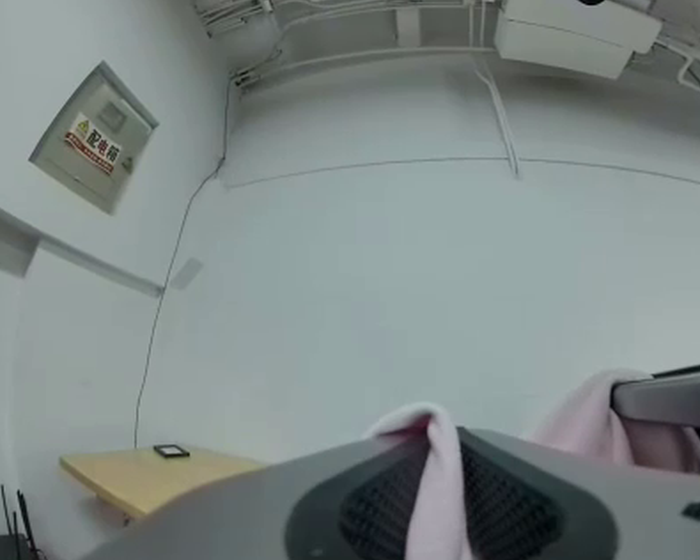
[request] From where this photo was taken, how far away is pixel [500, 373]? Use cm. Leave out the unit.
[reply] 85.3
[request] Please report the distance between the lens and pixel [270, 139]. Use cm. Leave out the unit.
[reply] 172.8
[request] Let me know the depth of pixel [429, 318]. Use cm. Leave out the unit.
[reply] 102.1
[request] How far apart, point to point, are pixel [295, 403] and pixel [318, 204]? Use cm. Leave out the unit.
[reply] 94.6
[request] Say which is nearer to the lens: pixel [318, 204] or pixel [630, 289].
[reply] pixel [630, 289]
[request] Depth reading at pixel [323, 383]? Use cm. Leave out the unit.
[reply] 107.6
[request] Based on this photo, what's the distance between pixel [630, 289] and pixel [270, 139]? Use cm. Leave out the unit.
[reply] 221.5
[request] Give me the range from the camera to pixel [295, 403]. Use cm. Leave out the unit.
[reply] 108.7
